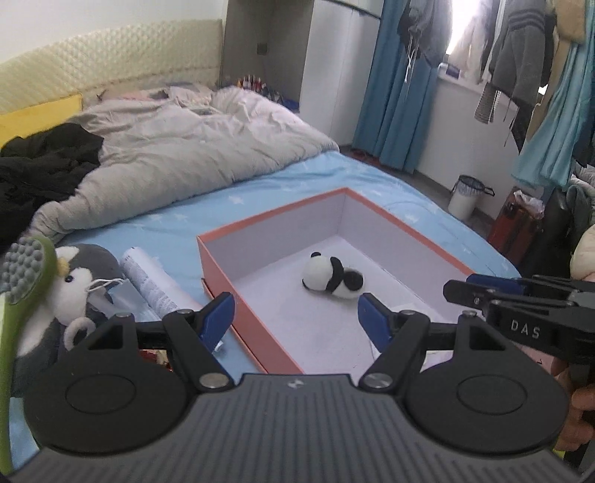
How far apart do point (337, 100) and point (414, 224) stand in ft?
5.612

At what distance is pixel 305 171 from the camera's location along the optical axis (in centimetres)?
81.2

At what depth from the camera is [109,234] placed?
498 millimetres

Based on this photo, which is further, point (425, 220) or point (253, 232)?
point (425, 220)

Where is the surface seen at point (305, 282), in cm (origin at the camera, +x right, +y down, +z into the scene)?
(1.3, 8.3, 46.7)

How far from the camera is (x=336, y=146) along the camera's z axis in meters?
1.054

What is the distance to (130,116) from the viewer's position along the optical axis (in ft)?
2.698

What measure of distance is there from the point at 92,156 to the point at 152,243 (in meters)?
0.386

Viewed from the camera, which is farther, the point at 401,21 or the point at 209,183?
the point at 401,21

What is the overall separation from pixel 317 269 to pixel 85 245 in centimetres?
38.3

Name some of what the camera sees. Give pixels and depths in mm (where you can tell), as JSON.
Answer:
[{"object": "grey duvet", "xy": [179, 156], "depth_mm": 594}, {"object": "penguin plush", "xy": [78, 275], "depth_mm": 302}, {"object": "orange-walled box", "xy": [223, 275]}, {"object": "small panda plush", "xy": [331, 277], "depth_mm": 445}, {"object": "white roll", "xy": [156, 282], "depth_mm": 373}]

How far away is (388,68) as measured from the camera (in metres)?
1.930

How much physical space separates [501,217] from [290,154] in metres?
1.344

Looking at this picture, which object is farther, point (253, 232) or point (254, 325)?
point (253, 232)

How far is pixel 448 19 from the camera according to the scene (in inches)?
35.73

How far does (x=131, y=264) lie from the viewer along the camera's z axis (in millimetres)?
392

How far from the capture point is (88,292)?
30.0 cm

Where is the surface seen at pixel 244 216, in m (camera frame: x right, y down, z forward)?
(-0.116, -0.037, 0.606)
